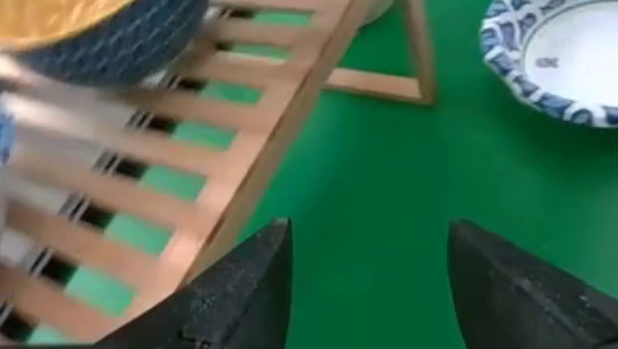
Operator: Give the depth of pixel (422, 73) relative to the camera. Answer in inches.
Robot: 16 inches.
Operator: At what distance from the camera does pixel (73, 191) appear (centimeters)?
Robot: 25 centimeters.
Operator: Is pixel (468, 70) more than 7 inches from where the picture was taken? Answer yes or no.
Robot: Yes.
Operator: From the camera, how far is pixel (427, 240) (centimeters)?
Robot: 36 centimeters.
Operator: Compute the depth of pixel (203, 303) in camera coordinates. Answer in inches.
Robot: 3 inches.
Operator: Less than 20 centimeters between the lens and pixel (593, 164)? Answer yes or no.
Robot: No.
